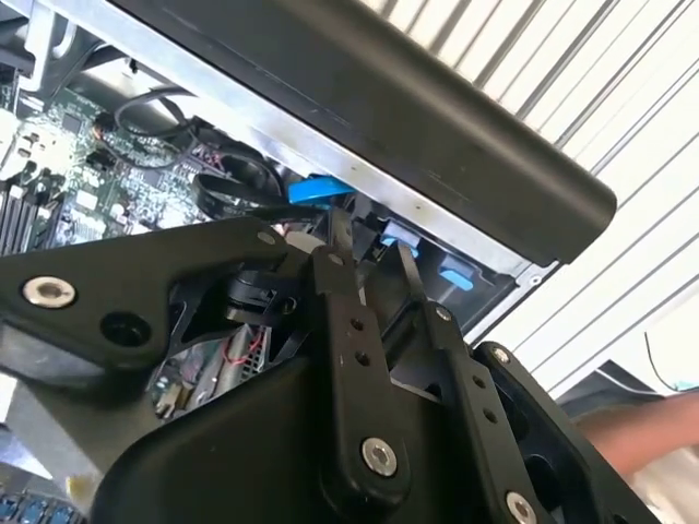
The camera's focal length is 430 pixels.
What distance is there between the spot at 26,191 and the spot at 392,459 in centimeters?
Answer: 34.9
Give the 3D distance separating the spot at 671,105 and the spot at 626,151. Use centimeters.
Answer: 4.0
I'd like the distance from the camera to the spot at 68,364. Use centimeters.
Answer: 6.1
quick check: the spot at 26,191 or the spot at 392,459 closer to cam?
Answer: spot at 392,459
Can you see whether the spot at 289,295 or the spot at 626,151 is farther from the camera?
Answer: spot at 626,151
